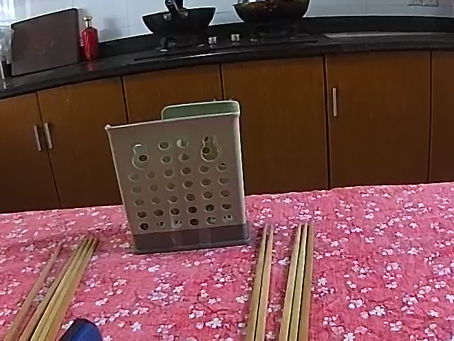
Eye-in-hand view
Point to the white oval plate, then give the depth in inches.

not in the image

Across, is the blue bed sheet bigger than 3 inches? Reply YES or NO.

not visible

